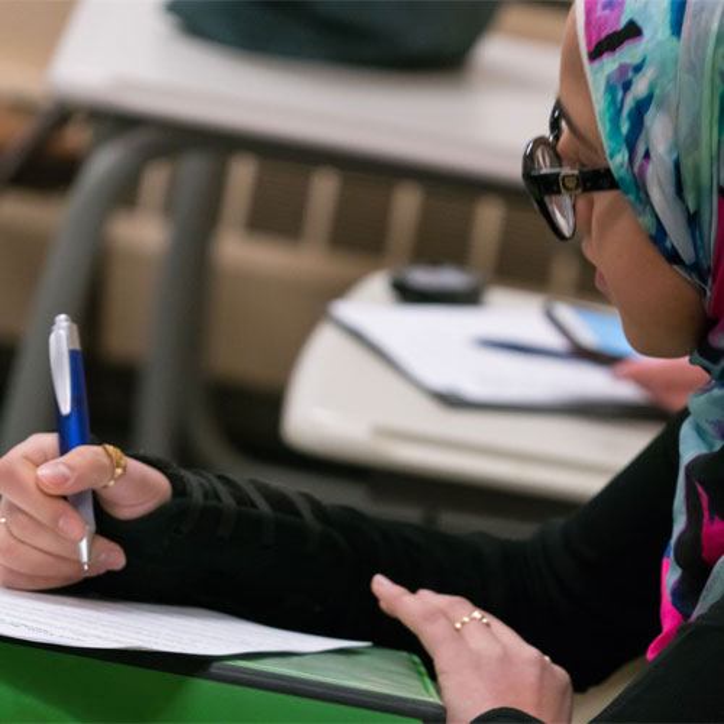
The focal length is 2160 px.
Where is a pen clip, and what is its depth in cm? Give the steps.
Position in the image: (62, 359)
Edge pixels: (62, 314), (62, 414)
Span in pixels = 414 - 314 = 100 px
Physical span ≈ 5.3 cm
Distance from the camera = focal length * physical span / span in pixels = 2160 * 5.3 / 100 = 114.5 cm
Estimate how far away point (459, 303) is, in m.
1.946
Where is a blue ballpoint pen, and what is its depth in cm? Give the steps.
Position in the image: (71, 413)
Edge pixels: (60, 314), (86, 569)
Span in pixels = sqrt((86 - 60)^2 + (569 - 314)^2) = 256 px
Physical span ≈ 13.5 cm
Distance from the camera = focal length * physical span / span in pixels = 2160 * 13.5 / 256 = 113.9 cm
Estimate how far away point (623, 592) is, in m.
1.324
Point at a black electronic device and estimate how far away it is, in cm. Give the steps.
Position in the image: (438, 284)
Edge pixels: (391, 280), (482, 287)
Span in pixels = sqrt((482 - 391)^2 + (287 - 280)^2) = 91 px
Physical span ≈ 8.3 cm
Distance from the camera = focal length * physical span / span in pixels = 2160 * 8.3 / 91 = 197.0 cm
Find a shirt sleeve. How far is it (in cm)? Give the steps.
Position in the image: (348, 546)
Edge pixels: (100, 529), (656, 572)
Span in pixels = sqrt((656 - 100)^2 + (572 - 529)^2) = 558 px
Physical span ≈ 33.6 cm
Distance from the camera = focal length * physical span / span in pixels = 2160 * 33.6 / 558 = 130.1 cm
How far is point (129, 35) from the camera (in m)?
2.129
